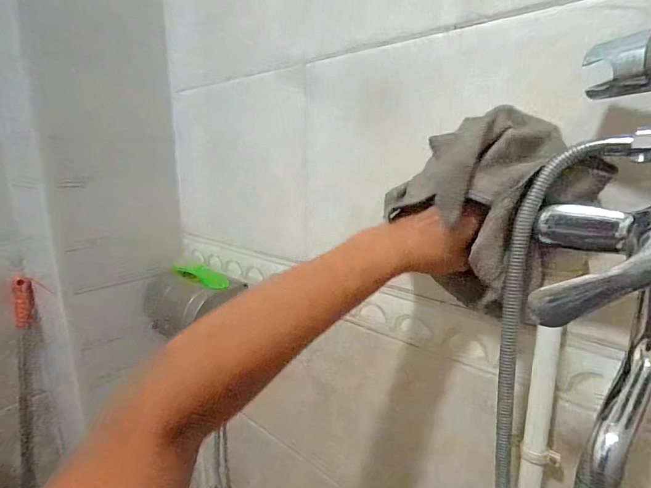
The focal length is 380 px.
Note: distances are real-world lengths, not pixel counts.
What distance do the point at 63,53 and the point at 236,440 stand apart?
90.9 cm

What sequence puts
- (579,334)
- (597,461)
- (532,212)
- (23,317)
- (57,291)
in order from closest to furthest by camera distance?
(597,461), (532,212), (579,334), (57,291), (23,317)

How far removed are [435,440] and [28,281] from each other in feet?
2.885

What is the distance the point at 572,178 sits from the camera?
0.309 meters

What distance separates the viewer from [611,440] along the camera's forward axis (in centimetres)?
25.3

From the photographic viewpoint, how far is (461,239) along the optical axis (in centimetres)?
36.0

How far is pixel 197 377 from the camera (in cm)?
27.3

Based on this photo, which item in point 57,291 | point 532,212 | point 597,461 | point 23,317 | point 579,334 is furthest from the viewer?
point 23,317

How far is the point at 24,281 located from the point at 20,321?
0.299 ft

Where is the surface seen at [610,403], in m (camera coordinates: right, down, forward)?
(0.201, 0.112, 0.269)

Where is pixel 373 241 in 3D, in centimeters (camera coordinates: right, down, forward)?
(4.4, -0.3, 35.0)

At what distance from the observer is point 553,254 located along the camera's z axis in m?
0.322

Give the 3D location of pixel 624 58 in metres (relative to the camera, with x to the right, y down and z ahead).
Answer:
(0.203, -0.126, 0.259)

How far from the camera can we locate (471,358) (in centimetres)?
45.1

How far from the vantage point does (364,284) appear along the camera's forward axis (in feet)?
1.107

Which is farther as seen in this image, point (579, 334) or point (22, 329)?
point (22, 329)

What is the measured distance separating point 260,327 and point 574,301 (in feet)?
0.729

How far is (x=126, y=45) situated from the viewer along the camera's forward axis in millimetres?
889

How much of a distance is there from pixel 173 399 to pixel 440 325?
321mm

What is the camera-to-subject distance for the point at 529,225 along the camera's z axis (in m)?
0.313

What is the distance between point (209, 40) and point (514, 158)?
739 mm

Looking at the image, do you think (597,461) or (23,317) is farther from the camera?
(23,317)
